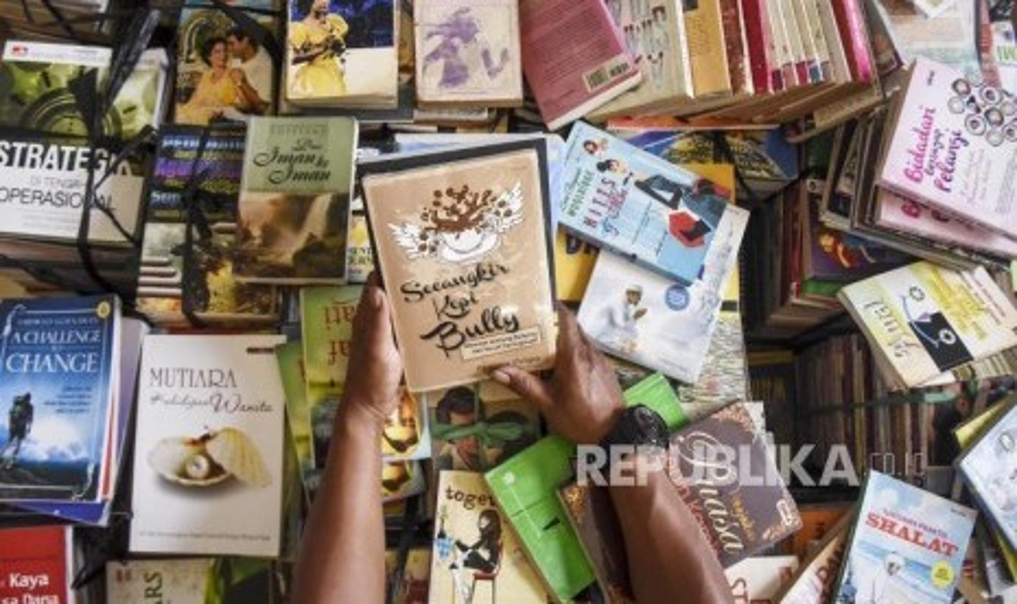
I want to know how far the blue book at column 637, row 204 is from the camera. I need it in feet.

4.1 ft

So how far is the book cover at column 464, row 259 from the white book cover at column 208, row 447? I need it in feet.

0.9 ft

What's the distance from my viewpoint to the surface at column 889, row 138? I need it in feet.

4.0 ft

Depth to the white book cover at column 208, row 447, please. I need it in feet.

3.9 ft

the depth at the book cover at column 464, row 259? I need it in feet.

3.8 ft

